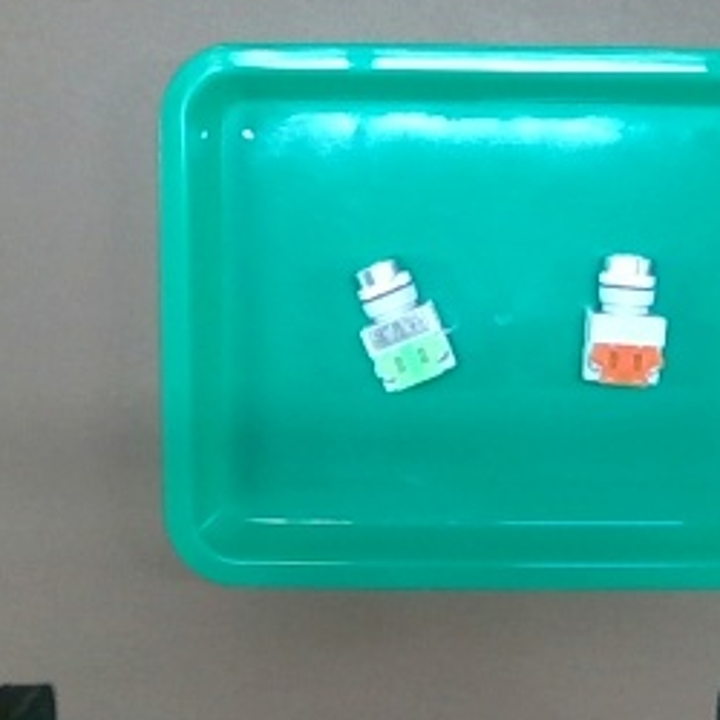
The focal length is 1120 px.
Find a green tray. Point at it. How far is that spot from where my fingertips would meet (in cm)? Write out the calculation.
Where the fingertips would meet: at (390, 714), depth ≈ 16.4 cm
Green tray: at (493, 171), depth ≈ 55.9 cm
Forward = object depth − fingertip depth = 55.9 − 16.4 = 39.5 cm
Right of the fingertips ≈ 2.7 cm
Down from the fingertips ≈ -12.3 cm
Straight-line distance = √(forward² + right² + down²) = √(39.5² + 2.7² + (-12.3)²) = 41.5 cm
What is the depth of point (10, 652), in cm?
57.4
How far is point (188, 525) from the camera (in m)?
0.542
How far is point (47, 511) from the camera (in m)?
0.568
